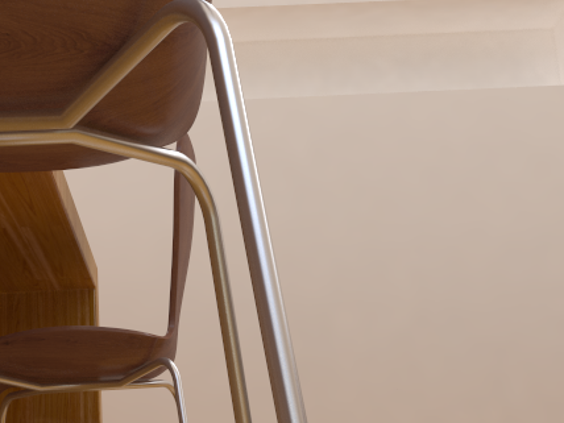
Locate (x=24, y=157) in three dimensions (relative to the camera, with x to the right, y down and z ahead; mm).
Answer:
(-173, -36, 778)

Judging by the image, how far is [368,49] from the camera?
3.33 metres

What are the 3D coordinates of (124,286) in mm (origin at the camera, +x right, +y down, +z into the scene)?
(-390, 186, 2870)

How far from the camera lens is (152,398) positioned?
9.18 ft

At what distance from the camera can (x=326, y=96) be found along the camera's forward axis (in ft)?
10.00

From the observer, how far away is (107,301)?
2.86m

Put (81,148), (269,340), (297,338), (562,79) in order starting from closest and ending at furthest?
(269,340)
(81,148)
(297,338)
(562,79)

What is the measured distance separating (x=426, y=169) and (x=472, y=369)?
522mm

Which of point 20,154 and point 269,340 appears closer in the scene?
point 269,340

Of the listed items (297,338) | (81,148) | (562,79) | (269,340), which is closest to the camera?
(269,340)

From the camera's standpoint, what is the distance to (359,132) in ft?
9.93

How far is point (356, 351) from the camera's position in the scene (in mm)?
2867

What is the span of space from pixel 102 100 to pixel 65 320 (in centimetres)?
143

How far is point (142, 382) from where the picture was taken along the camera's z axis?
1.82 metres

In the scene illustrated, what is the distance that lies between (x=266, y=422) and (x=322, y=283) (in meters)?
0.37

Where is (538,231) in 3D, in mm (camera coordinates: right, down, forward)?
(645, 51, 2986)

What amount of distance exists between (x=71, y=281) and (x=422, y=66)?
1597 millimetres

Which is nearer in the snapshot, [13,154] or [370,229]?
[13,154]

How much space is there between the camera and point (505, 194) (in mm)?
3008

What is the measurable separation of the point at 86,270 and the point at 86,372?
0.99 feet

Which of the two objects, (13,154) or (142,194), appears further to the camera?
(142,194)

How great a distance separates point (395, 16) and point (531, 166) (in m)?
0.57

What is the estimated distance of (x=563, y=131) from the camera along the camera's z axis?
3067 mm
